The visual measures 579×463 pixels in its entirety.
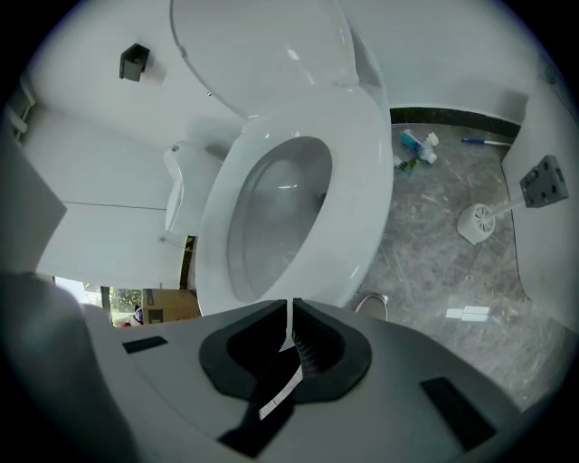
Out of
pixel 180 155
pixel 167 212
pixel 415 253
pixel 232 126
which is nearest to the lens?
pixel 415 253

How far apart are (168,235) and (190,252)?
0.322 metres

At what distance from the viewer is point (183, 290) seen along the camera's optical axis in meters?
1.135

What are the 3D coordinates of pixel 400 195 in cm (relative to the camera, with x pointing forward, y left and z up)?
(42.0, -41.4, 13.6)

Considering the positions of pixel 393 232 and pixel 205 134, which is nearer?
pixel 393 232

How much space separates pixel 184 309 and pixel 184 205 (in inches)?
31.66

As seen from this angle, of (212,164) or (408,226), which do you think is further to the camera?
(212,164)

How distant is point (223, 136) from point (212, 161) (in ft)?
0.696

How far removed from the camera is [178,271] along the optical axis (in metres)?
1.336

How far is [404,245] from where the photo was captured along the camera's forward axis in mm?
386

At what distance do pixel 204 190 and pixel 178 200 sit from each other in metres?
0.183

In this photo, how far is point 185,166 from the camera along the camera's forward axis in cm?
68.7

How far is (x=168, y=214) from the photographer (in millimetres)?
786

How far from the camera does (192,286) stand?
4.203 ft

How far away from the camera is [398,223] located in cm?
41.1

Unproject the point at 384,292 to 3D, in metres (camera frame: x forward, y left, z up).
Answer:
(0.390, -0.327, -0.207)

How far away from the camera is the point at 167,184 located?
1137 mm

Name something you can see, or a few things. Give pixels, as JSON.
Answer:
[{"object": "toilet seat", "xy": [356, 198]}, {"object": "white rounded lid", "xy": [262, 45]}]
